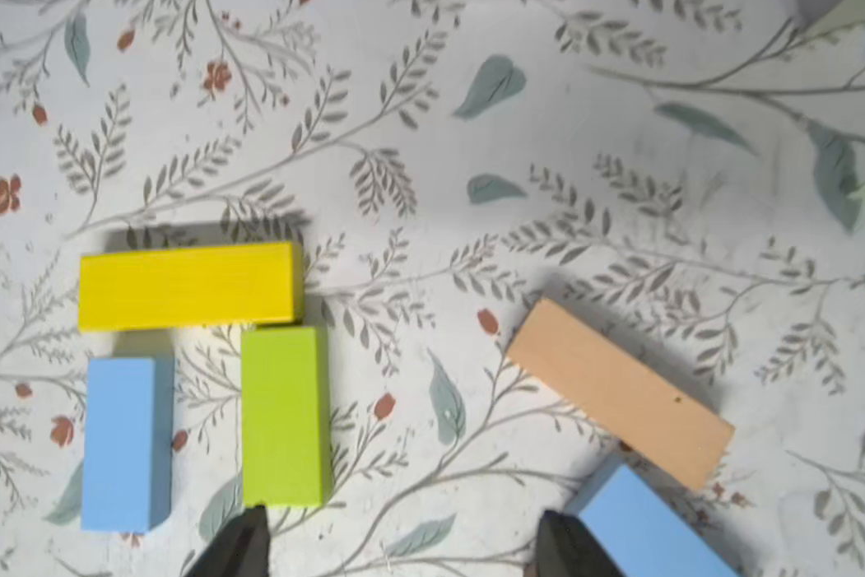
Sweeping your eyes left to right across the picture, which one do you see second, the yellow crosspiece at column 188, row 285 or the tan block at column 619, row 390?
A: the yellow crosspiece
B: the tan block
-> B: the tan block
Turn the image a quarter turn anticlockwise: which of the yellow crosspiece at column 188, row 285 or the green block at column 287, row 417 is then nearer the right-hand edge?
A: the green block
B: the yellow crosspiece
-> A: the green block
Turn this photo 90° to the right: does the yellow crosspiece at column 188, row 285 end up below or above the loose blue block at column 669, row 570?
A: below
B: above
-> B: above
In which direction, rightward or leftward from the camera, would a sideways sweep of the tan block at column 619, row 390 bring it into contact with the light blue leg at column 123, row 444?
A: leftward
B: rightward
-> A: leftward
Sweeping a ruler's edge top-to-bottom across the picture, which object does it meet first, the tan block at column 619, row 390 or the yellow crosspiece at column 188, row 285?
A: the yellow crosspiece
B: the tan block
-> A: the yellow crosspiece
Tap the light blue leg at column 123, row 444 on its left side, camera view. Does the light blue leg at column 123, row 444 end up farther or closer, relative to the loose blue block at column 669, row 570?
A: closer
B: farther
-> A: closer
